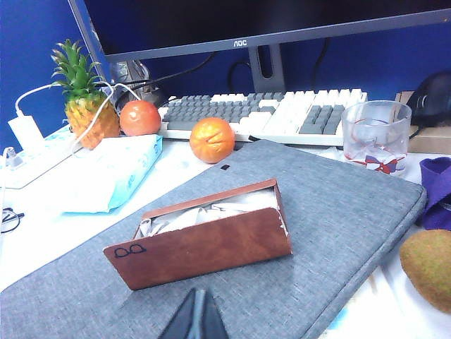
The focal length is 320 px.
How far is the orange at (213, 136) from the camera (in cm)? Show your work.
Real size ≈ 7.5 cm
Edge pixels: (193, 151), (230, 126)
Apparent size = √((230 − 193)² + (151 − 126)²) = 45 px
Depth = focal length × real size / apparent size = 320 × 7.5 / 45 = 53.3 cm
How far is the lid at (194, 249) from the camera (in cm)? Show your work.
Real size ≈ 15.9 cm
Edge pixels: (116, 268), (285, 229)
Apparent size = √((285 − 116)² + (268 − 229)²) = 173 px
Depth = focal length × real size / apparent size = 320 × 15.9 / 173 = 29.4 cm
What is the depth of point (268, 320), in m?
0.252
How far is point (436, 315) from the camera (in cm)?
25.7
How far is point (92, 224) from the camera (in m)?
0.473
